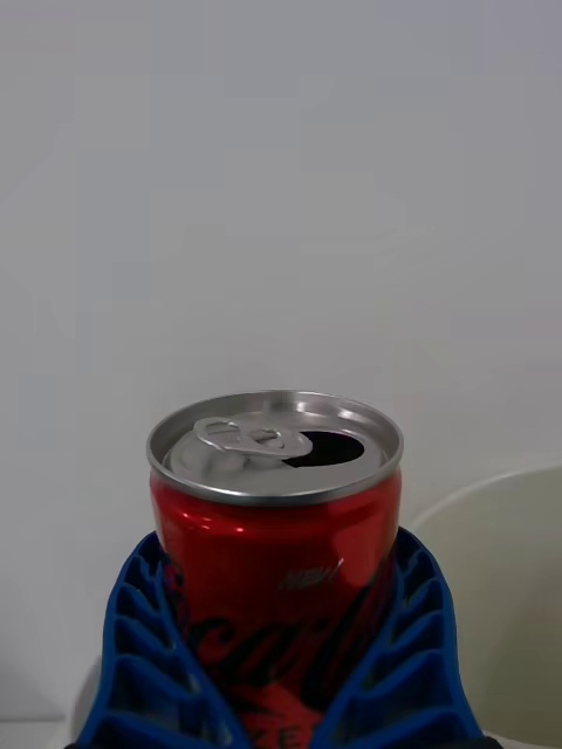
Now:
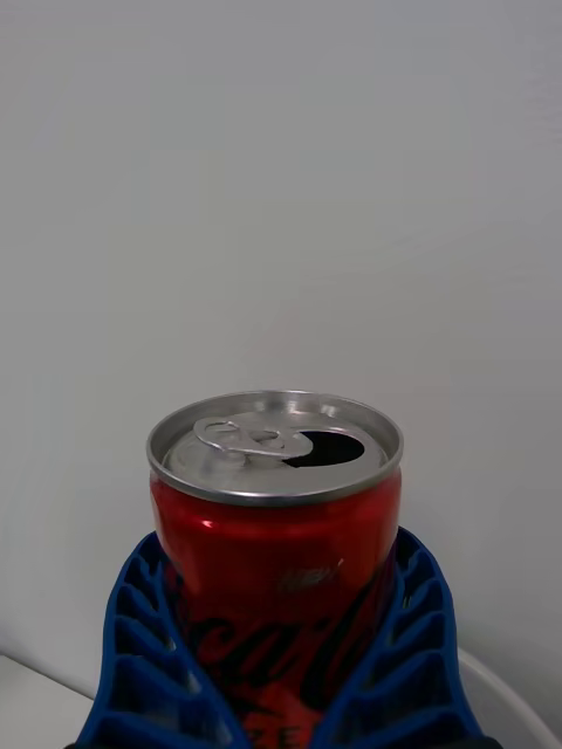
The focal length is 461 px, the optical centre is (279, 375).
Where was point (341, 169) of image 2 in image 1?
[164, 324]
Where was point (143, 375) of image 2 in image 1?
[101, 450]
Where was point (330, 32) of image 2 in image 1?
[141, 271]
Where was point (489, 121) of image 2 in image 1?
[213, 295]
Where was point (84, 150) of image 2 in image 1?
[42, 339]
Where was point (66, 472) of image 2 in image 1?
[69, 528]
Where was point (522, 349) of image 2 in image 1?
[263, 383]
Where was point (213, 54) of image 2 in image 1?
[95, 286]
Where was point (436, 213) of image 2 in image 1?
[207, 335]
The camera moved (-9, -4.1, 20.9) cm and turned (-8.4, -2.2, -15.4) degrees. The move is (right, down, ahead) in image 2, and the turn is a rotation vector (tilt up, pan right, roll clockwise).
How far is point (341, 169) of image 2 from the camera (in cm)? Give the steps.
In image 1: (164, 324)
Lens distortion: small
With the camera's turn undone = (164, 324) rotated by (8.4, 2.2, 15.4) degrees = (206, 228)
Parallax in x = 206 - 341 = -135 px
Pixels from centre = 206 - 279 = -73 px
Depth = (focal length * move right - pixels from centre * move ahead) / parallax = (461 * (-9) - (-73) * 20.9) / (-135) = (-4149 - (-1525.7)) / (-135) = -2623.3 / (-135) = 19.4 cm
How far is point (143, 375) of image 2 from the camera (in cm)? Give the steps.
In image 1: (101, 450)
Lens distortion: small
With the camera's turn undone = (101, 450) rotated by (8.4, 2.2, 15.4) degrees = (118, 336)
Parallax in y = 336 - 375 = -39 px
Pixels from centre = 336 - 375 = -39 px
Depth = (focal length * move down - pixels from centre * move ahead) / parallax = (461 * (-4.1) - (-39) * 20.9) / (-39) = (-1890.1 - (-815.1)) / (-39) = -1075 / (-39) = 27.6 cm
